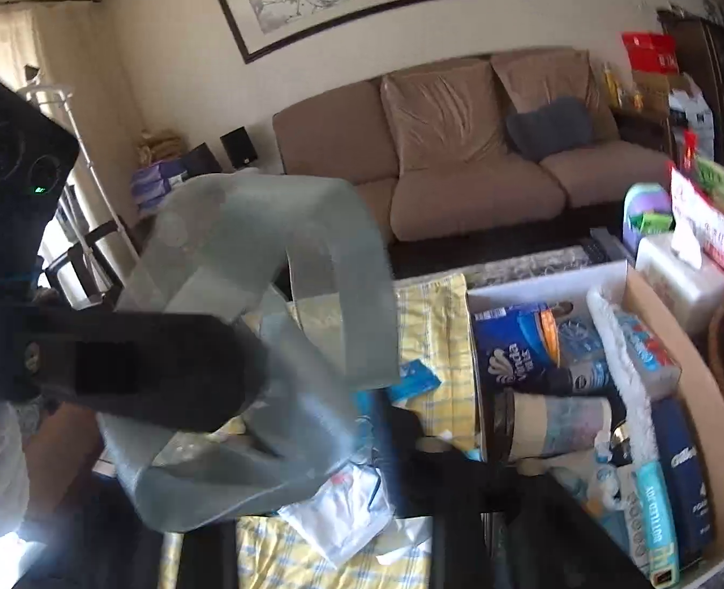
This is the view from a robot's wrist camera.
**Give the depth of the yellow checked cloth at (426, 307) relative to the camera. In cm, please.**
Around 59.3 cm.

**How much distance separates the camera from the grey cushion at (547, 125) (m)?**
Around 1.126 m.

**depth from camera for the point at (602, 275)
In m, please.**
Around 0.359 m.

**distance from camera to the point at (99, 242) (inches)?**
Around 50.4 in.

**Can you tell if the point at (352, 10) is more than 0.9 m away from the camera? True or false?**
True.

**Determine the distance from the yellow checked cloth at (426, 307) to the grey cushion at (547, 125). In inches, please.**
Around 45.2 in.

